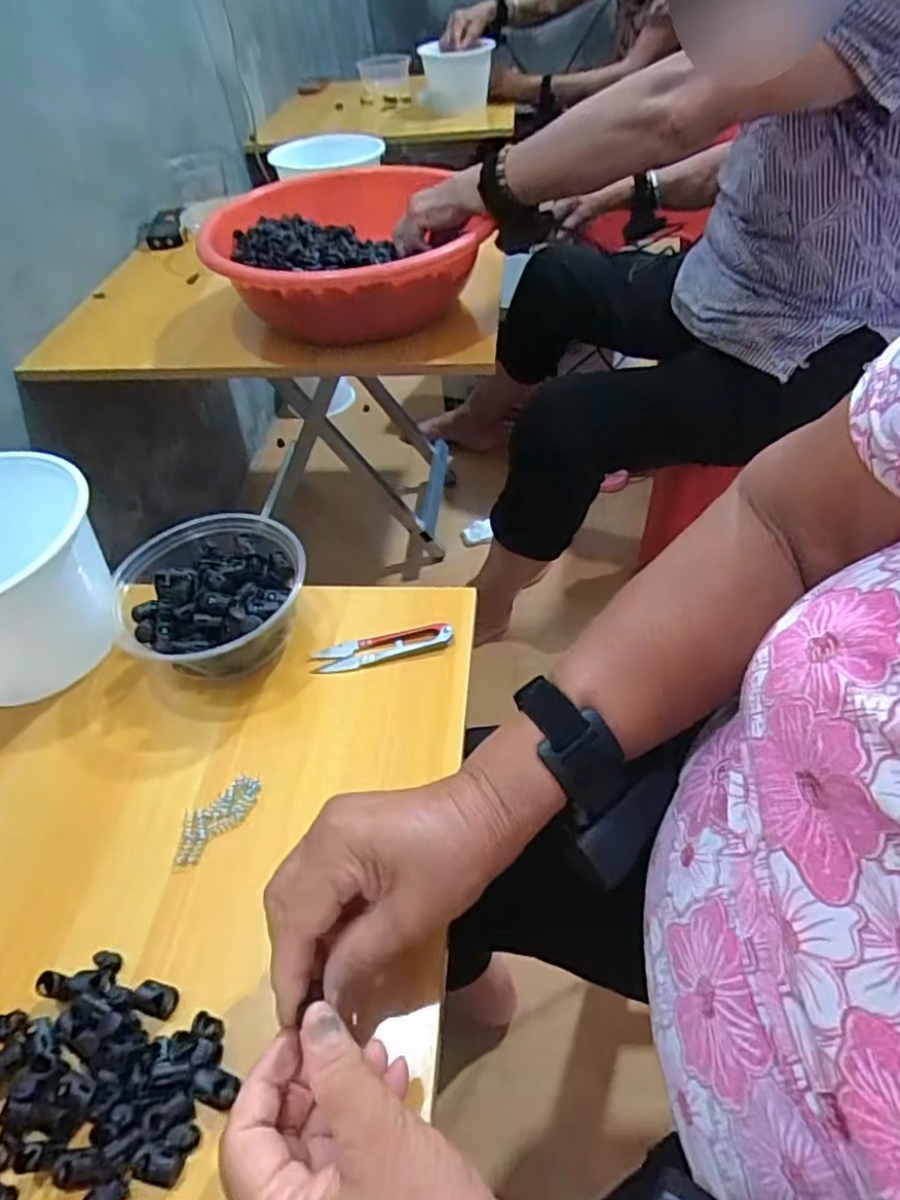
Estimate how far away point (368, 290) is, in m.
0.75
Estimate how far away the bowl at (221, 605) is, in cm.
48.7
